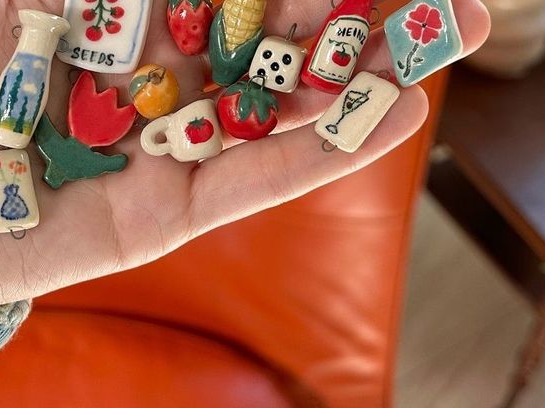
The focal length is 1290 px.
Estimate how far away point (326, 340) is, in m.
0.397
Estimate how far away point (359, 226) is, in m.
0.392
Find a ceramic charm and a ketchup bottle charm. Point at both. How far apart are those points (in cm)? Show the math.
Ceramic charm: at (25, 80), depth ≈ 33.6 cm
Ketchup bottle charm: at (345, 31), depth ≈ 34.0 cm
Offset in the image plane ≈ 8.5 cm
Depth offset = 34.0 − 33.6 = 0.4 cm
Straight-line distance = √(offset in the image plane² + depth offset²) = √(8.5² + 0.4²) = 8.5 cm
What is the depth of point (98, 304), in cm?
41.2
